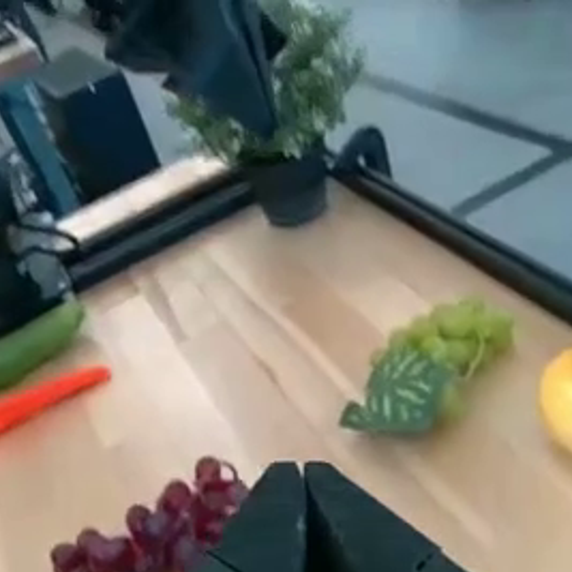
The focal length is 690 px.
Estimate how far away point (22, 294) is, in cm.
73.2
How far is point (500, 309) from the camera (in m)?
0.530
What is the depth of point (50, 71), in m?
2.842
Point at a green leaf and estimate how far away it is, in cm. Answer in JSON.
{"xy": [410, 378], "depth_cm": 43.5}
